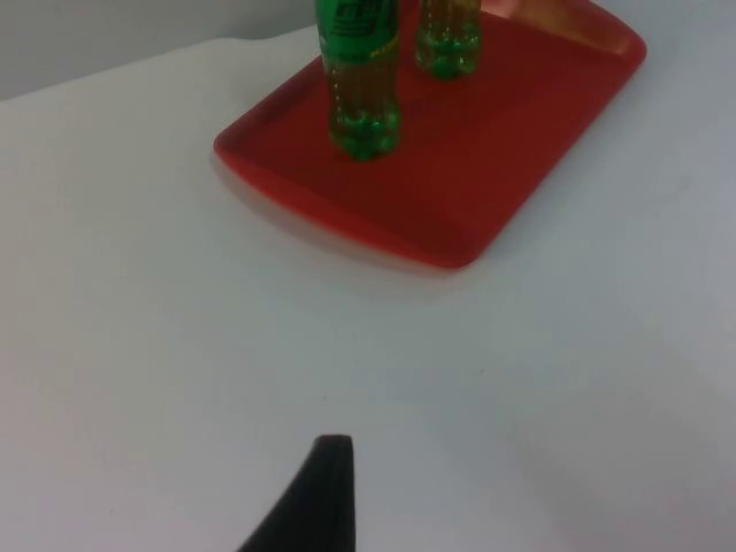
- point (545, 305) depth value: 0.496 m
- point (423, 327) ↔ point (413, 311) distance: 0.016 m
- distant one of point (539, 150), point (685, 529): Point (539, 150)
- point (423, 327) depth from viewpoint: 0.488 m
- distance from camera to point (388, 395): 0.454 m
